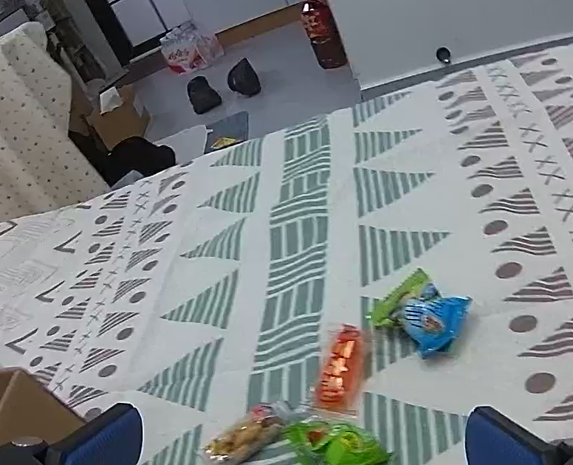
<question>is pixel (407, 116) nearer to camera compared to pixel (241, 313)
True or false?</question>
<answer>False.</answer>
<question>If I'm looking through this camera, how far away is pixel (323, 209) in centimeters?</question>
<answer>I'd say 50.2 cm.</answer>
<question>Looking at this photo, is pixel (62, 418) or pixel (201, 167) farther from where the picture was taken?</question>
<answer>That's pixel (201, 167).</answer>
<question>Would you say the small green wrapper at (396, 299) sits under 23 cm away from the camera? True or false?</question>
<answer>False.</answer>
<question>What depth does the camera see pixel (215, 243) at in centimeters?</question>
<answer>It's roughly 53.0 cm from the lens.</answer>
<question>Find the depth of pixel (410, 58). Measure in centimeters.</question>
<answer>The depth is 154.4 cm.</answer>
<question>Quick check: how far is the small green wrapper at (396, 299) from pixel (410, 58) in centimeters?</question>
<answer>roughly 134.3 cm</answer>
